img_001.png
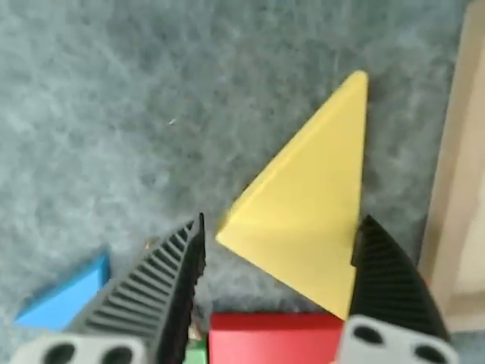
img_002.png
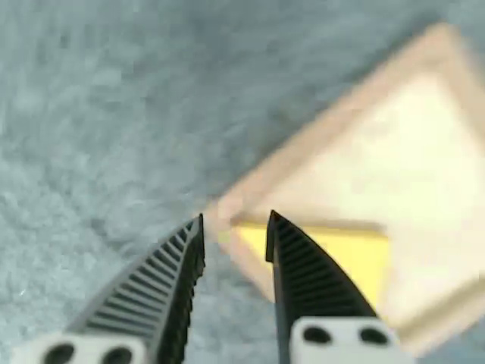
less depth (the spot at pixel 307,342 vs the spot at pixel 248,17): spot at pixel 307,342
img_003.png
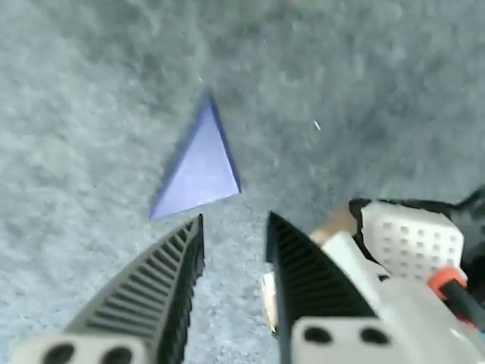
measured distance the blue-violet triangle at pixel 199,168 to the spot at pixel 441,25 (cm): 12.4
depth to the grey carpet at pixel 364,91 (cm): 15.8
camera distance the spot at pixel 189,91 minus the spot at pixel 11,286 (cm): -4.2
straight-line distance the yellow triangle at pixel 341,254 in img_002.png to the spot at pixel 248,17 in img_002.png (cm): 11.1
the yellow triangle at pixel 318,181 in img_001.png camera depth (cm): 11.0
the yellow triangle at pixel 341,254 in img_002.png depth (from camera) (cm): 15.8
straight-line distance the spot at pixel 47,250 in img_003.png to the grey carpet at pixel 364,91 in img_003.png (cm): 17.9
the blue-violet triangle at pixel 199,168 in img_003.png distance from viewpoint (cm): 16.3
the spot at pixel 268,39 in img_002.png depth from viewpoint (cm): 14.5
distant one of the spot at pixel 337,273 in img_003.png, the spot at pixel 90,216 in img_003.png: spot at pixel 90,216 in img_003.png
